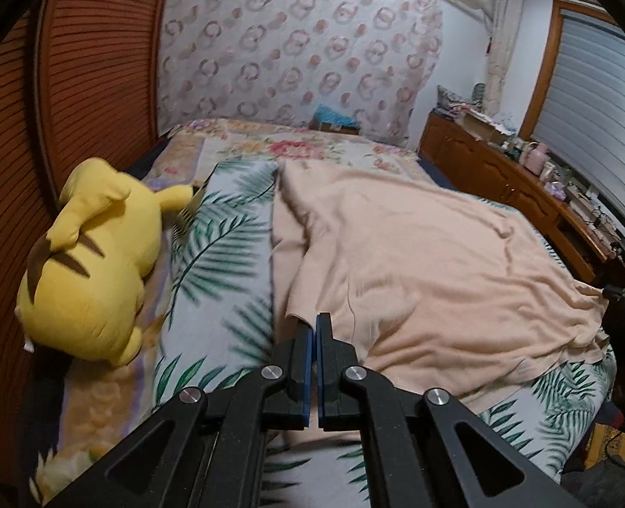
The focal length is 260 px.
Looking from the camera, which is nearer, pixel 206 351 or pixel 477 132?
pixel 206 351

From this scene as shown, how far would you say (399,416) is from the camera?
2.33 inches

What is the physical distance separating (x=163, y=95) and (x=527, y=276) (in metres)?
2.369

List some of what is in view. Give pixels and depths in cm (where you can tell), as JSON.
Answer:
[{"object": "patterned curtain", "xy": [296, 50], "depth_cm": 158.2}, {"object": "palm-leaf bedspread", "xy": [232, 277], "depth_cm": 21.2}, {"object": "bed", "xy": [219, 242], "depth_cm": 23.9}, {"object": "yellow plush toy", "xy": [91, 263], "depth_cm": 30.8}, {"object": "peach garment", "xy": [415, 268], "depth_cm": 24.9}, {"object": "slatted wooden wardrobe", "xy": [78, 75]}]

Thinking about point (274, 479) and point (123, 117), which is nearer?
point (274, 479)

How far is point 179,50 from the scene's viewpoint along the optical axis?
1373 mm

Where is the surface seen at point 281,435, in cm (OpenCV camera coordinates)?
(-1.9, 10.6, 12.8)

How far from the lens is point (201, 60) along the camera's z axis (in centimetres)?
148.9

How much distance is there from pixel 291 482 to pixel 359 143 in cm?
156.2

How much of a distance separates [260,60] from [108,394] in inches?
84.06

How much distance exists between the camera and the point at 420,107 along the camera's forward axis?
205.1 cm

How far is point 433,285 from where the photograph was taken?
0.232 m

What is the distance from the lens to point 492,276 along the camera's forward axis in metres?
0.264

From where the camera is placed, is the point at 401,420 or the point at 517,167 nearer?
the point at 401,420

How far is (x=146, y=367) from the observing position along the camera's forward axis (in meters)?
0.354

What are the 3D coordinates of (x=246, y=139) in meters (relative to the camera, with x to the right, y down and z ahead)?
(-0.320, -0.550, 1.166)

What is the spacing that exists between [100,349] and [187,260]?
26.6cm

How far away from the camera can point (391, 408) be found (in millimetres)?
63
